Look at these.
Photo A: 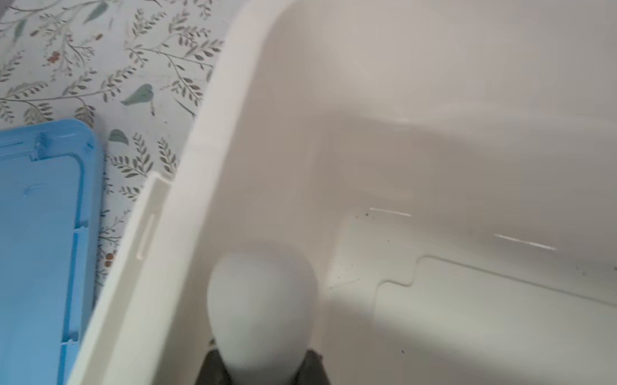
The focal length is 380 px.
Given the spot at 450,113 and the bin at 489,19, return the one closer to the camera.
bin at 489,19
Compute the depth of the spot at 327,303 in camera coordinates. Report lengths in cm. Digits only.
25.1
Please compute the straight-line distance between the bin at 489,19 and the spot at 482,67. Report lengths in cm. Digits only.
1.9
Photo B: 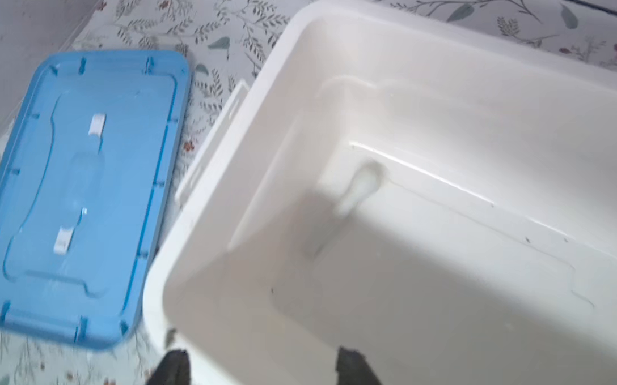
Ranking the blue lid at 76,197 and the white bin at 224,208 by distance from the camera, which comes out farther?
blue lid
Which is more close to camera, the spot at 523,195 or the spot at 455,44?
spot at 455,44
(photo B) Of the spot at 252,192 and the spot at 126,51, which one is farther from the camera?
spot at 126,51
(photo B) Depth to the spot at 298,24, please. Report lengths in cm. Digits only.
25.0
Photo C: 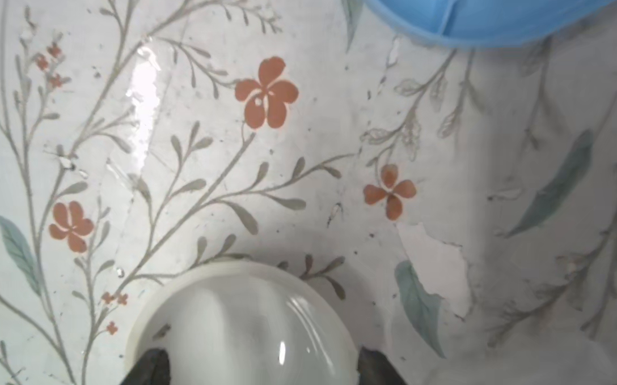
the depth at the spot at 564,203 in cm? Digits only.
12.0
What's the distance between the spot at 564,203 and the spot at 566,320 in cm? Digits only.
3.4
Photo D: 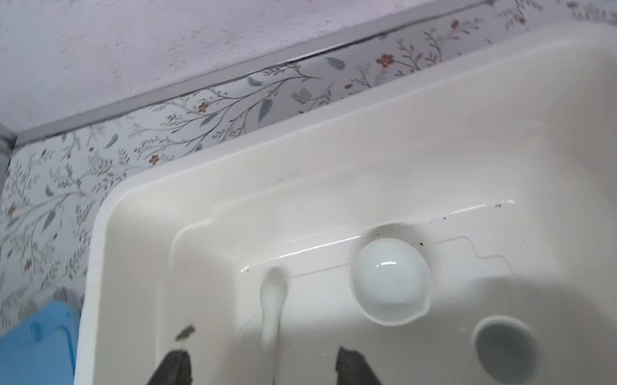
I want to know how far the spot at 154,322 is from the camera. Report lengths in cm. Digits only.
27.1
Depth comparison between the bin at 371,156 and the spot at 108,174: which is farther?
spot at 108,174
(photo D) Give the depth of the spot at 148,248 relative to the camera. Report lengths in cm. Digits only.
28.1
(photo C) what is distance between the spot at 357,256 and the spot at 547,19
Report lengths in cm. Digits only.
7.7
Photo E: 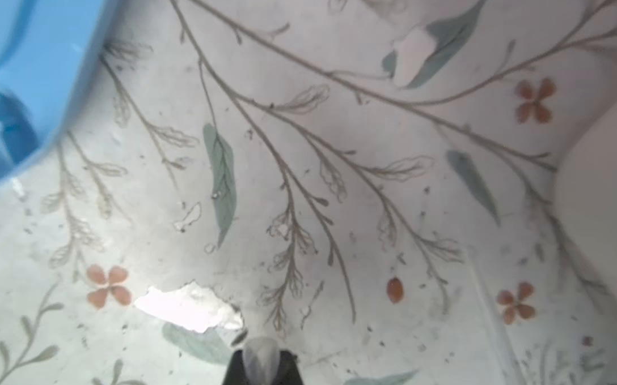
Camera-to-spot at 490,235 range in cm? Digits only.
13.1
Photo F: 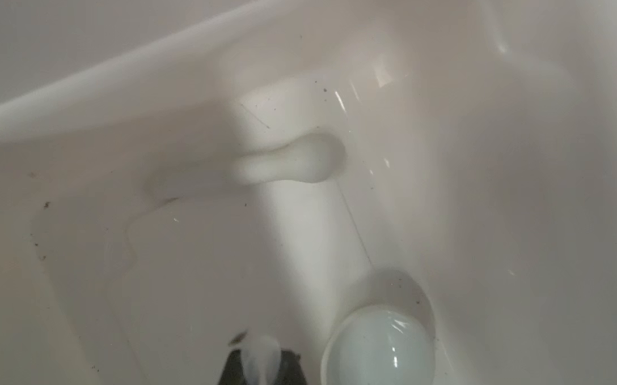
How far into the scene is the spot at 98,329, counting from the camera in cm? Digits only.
18.6
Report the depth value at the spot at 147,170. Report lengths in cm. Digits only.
18.9
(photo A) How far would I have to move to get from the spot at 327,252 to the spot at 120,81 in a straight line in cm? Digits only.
23.6
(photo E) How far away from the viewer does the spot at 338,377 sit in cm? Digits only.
13.5
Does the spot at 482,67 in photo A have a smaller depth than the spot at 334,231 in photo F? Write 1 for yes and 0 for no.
1
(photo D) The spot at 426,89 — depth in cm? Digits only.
21.6
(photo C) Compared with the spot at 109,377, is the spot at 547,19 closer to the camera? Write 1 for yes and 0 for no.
1
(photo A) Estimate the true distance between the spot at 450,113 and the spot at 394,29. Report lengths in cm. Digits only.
4.8
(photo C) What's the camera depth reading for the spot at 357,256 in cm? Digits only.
12.3
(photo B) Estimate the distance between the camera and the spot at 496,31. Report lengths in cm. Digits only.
41.5
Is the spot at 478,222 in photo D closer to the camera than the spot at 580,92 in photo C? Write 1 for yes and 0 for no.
0
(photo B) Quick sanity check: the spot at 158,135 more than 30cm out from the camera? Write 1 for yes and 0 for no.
1
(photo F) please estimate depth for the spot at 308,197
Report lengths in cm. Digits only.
22.1
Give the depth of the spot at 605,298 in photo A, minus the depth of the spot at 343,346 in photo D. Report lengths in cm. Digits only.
-11.6
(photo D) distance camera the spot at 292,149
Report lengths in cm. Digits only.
24.8
